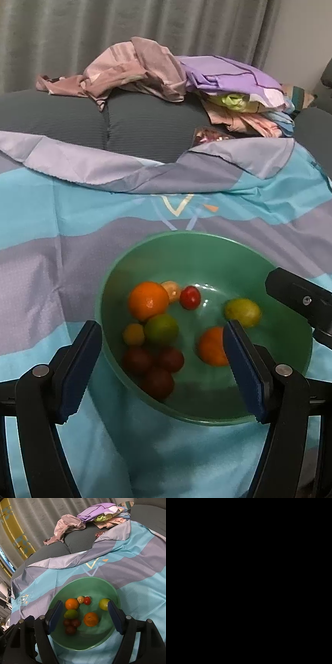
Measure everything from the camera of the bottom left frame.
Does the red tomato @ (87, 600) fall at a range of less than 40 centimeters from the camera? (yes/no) yes
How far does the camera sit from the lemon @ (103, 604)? about 20.6 centimeters
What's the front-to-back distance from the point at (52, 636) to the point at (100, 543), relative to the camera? about 30.4 centimeters
